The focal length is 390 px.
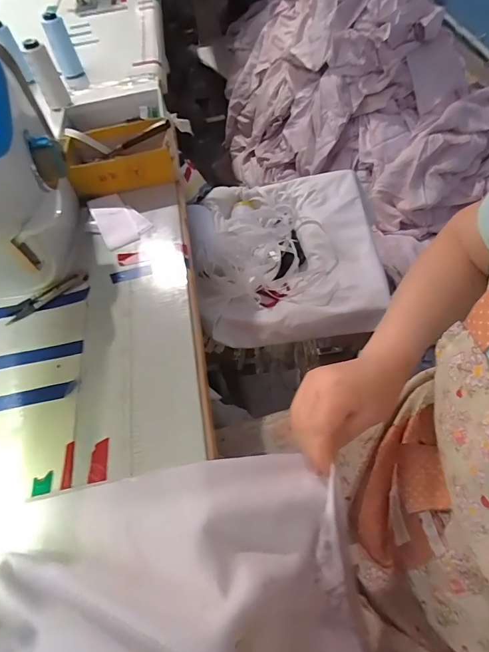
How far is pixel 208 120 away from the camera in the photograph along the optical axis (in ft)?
7.015

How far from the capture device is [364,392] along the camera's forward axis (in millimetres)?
316

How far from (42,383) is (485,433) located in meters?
0.398

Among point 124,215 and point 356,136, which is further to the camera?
point 356,136

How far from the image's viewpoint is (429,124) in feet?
3.828

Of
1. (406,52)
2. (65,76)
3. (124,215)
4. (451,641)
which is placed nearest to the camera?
(451,641)

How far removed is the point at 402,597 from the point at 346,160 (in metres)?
1.212

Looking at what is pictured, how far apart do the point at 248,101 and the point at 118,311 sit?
1.344 m

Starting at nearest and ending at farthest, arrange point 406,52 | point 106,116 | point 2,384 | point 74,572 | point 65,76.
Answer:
1. point 74,572
2. point 2,384
3. point 106,116
4. point 65,76
5. point 406,52

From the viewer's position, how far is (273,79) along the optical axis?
1364 mm

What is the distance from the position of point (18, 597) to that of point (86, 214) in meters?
0.458

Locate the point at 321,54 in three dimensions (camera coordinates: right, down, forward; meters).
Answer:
(0.228, -0.806, 1.147)

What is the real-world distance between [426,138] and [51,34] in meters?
0.982

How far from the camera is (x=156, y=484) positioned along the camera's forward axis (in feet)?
1.059

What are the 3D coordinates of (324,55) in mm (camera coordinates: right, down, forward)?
(238, -804, 1147)

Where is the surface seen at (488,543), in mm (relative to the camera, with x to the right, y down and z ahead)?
(172, 153, 271)

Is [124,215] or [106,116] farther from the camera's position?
[106,116]

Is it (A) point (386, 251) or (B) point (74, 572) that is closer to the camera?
(B) point (74, 572)

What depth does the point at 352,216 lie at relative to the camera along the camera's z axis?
764mm

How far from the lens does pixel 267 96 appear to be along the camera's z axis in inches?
54.69

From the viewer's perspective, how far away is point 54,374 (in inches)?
15.99

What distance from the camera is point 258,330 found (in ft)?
2.205

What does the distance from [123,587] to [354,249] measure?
636mm
